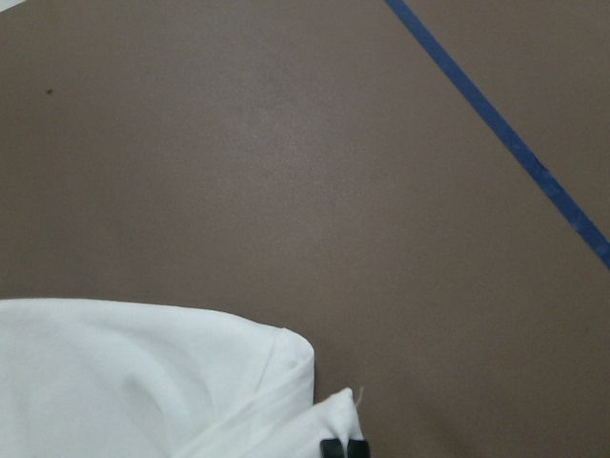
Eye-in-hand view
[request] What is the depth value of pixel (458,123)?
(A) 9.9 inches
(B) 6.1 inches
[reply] A
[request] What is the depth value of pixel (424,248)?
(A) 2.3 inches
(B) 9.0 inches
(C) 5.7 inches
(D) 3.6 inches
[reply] B
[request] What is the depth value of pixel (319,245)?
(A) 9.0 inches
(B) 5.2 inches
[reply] A
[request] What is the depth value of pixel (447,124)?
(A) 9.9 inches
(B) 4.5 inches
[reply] A
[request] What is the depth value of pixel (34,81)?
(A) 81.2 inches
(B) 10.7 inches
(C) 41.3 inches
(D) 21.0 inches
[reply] B
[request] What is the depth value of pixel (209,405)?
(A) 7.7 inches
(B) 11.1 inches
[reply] A
